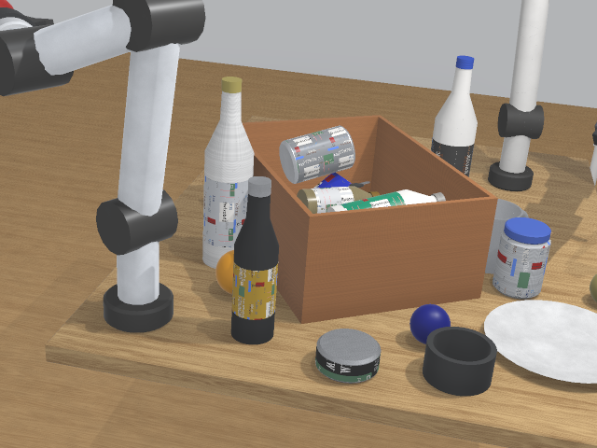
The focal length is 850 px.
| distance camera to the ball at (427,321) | 117 cm |
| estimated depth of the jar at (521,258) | 131 cm |
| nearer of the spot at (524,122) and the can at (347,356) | the can at (347,356) |
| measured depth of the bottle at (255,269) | 112 cm |
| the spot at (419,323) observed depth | 118 cm |
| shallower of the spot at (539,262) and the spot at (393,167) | the spot at (539,262) |
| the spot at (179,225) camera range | 150 cm |
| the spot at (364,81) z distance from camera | 587 cm |
